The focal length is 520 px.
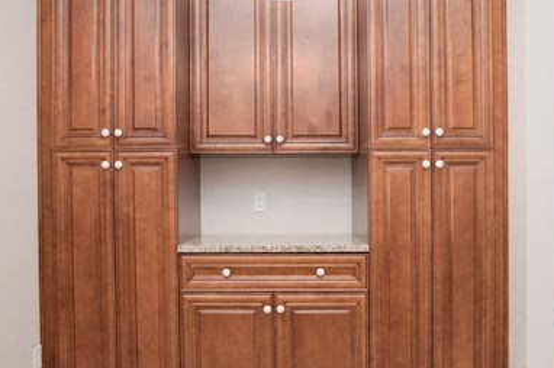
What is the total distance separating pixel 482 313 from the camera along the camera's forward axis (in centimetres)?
242

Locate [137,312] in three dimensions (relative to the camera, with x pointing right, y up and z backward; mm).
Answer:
(-666, -617, -2588)

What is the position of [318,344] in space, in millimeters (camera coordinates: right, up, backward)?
(203, -772, -2522)

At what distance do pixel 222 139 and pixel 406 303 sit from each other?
1249 millimetres

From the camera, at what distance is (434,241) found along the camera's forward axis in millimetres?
2446

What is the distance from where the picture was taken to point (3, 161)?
7.78 ft

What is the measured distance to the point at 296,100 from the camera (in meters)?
2.74

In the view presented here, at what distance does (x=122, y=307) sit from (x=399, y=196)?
1432mm

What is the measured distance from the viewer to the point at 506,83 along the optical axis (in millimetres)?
2401

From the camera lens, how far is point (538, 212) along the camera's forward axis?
2263 mm

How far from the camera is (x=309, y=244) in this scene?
2.58 meters

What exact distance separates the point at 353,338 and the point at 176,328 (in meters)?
0.85

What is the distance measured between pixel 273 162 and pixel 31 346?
5.04ft

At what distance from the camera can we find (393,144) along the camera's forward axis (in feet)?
8.08

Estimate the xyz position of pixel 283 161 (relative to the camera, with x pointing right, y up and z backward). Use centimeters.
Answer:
(4, 13, -311)

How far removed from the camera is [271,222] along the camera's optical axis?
3129mm

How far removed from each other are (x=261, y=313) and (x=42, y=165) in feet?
4.17

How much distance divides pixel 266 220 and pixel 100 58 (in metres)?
1.26
